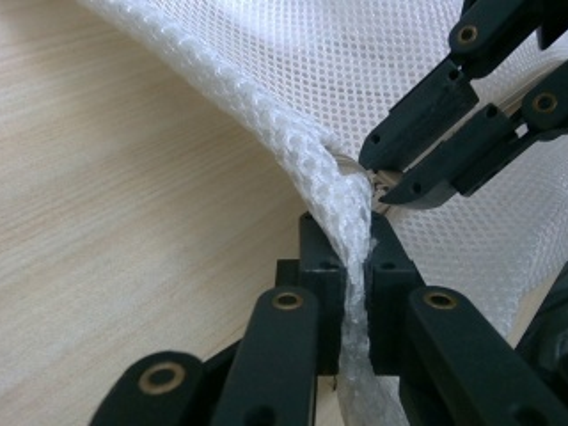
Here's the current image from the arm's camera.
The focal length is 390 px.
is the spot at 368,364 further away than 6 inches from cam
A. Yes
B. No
B
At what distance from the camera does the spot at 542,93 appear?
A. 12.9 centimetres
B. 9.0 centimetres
B
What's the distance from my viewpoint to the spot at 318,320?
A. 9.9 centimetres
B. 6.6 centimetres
B
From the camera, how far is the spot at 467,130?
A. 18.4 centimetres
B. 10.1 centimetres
B
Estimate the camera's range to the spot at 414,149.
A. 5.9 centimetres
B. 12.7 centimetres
B
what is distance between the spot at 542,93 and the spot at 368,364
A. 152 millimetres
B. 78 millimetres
B
